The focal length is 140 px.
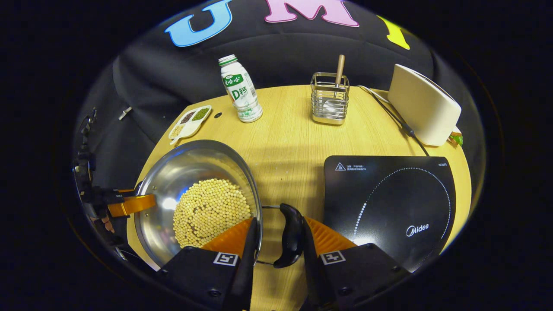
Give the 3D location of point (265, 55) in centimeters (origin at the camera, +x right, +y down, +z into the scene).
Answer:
(-4.9, -47.9, 41.9)

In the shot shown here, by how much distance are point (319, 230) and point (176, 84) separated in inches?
31.26

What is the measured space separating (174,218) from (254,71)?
639 mm

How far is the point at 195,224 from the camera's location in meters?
0.17

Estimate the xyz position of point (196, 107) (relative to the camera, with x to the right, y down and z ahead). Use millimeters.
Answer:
(-376, -267, 524)

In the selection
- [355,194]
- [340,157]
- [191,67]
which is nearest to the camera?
[355,194]

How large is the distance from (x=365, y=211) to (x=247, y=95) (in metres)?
0.33

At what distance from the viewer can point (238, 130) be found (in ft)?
1.12

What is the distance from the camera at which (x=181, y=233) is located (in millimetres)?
160

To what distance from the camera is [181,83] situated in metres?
0.46

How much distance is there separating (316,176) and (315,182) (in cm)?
1.3

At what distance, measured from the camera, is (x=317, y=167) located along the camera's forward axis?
232mm

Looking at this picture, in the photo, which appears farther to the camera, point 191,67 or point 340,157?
point 191,67

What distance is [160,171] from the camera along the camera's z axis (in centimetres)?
18.4

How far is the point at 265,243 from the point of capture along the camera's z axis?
168 millimetres

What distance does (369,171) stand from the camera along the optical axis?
158 mm

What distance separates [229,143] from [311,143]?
0.614 feet

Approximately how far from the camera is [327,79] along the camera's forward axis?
49.3 cm

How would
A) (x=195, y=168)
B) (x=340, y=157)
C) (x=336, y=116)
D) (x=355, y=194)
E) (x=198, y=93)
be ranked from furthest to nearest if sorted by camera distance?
(x=198, y=93) > (x=336, y=116) > (x=195, y=168) > (x=340, y=157) > (x=355, y=194)

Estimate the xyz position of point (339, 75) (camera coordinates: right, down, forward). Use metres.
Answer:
(0.142, -0.218, 0.243)

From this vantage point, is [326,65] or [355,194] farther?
[326,65]

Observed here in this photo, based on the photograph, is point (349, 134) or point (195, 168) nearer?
point (195, 168)

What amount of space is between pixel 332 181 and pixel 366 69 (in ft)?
2.06
